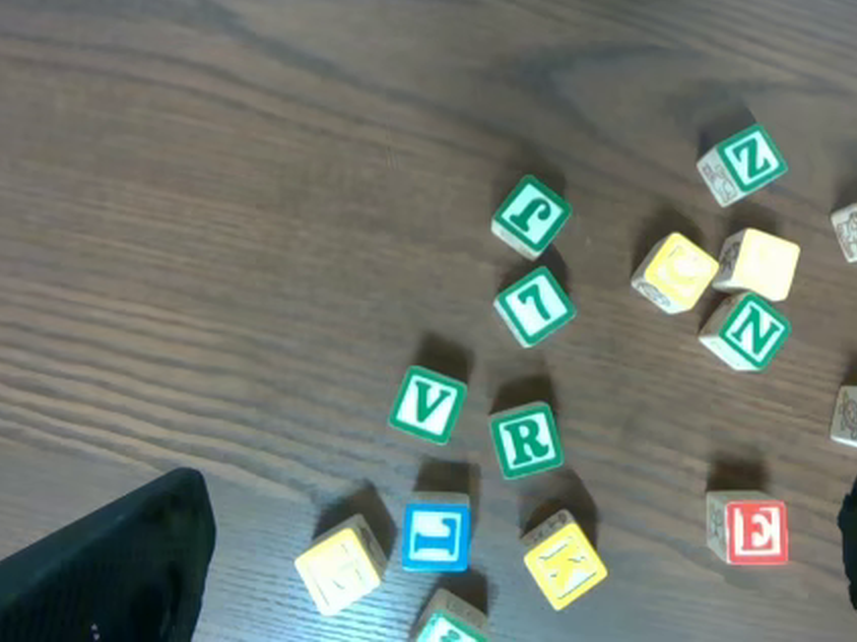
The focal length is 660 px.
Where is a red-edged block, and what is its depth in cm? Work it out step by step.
Location: (748, 539)
Endpoints: (707, 528), (786, 528)
Apparent size = 786 - 707 = 79 px
Actual size ≈ 3.8 cm
Depth = focal length × actual size / apparent size = 660 × 3.8 / 79 = 31.7 cm
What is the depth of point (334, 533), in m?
0.307
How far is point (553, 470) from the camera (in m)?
0.347
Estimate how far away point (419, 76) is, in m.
0.372
